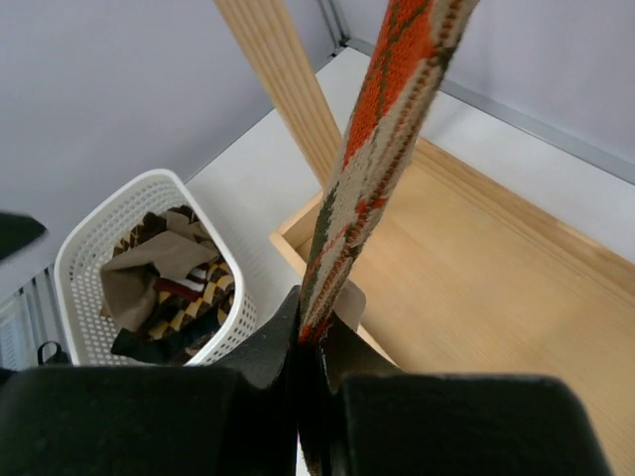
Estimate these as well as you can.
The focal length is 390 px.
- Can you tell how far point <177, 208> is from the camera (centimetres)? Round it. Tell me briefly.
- 64 cm, roughly.
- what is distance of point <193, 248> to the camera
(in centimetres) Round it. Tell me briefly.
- About 51 cm from the camera.
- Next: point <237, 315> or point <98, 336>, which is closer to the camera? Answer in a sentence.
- I'd say point <237, 315>.
